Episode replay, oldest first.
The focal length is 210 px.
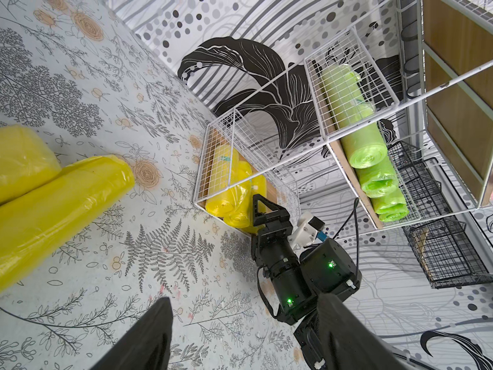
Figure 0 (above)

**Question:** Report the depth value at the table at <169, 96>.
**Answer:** 15.9 in

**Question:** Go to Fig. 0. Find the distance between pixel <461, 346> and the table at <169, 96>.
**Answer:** 33.8 in

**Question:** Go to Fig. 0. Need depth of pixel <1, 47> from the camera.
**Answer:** 8.4 in

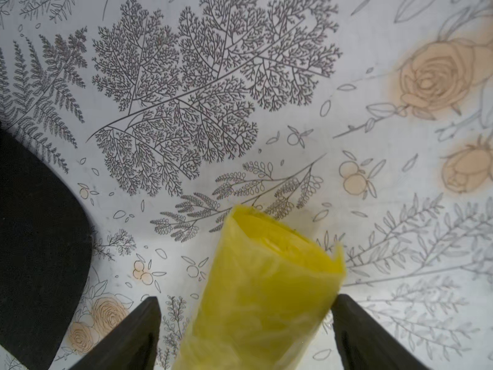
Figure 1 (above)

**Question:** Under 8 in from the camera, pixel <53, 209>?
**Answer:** Yes

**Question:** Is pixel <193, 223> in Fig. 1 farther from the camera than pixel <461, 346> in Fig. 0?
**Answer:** No

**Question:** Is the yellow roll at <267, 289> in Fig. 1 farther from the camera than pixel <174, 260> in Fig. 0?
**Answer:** No

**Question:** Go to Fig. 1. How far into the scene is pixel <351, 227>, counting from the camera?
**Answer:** 4.2 in

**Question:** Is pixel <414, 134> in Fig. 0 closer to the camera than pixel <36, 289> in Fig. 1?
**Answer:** No

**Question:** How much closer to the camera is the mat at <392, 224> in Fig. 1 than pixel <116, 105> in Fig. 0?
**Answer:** 8.0 in

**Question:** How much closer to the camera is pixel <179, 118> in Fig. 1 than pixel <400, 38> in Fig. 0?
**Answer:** 11.3 in

